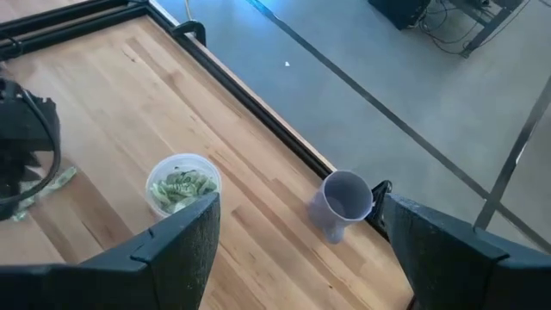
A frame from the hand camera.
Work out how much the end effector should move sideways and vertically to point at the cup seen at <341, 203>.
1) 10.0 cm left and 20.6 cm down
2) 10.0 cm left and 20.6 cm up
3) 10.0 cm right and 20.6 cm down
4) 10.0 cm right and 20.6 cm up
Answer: 3) 10.0 cm right and 20.6 cm down
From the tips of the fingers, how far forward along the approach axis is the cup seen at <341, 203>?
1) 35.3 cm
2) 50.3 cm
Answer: 1) 35.3 cm
